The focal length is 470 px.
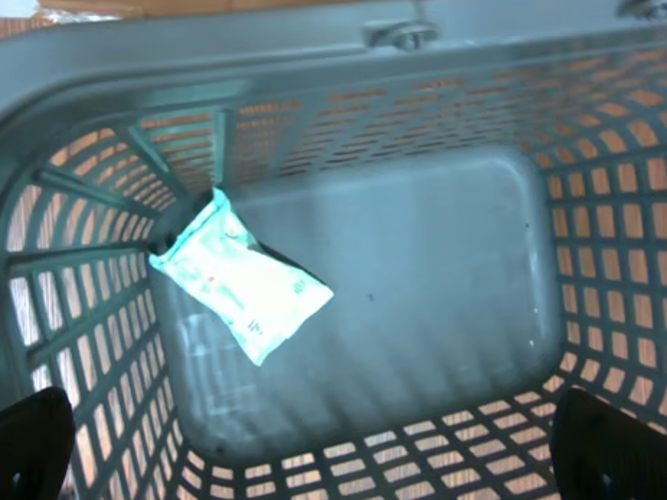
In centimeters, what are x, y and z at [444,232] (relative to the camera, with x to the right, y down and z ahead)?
(9.9, -1.5, 42.9)

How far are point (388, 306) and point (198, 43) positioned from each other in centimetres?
31.7

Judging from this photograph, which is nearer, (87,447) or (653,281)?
(87,447)

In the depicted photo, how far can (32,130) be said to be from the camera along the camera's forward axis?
137 millimetres

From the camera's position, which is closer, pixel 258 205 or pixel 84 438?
pixel 84 438

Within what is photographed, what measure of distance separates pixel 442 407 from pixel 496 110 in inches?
10.62

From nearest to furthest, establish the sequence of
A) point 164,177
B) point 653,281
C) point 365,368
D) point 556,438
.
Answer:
point 556,438 < point 164,177 < point 653,281 < point 365,368

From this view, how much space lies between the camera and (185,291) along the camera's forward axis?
371mm

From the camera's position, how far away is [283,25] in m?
0.141

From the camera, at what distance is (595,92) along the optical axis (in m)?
0.282

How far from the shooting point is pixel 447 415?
1.380 ft

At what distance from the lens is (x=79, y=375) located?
0.203 meters

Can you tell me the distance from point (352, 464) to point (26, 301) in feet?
0.928

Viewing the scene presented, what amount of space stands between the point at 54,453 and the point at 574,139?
400 mm

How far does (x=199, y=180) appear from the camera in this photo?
0.311 m

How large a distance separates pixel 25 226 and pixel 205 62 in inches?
3.76

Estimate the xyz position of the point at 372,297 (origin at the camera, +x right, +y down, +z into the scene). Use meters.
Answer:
(0.033, 0.042, 0.415)

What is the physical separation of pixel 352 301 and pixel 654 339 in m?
0.231

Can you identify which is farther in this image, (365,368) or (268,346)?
(365,368)

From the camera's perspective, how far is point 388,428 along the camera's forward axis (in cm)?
40.9

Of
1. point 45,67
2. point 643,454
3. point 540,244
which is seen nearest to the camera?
point 643,454

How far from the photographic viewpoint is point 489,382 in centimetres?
44.5

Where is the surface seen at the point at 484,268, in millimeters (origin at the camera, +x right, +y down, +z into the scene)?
(139, 17, 441)
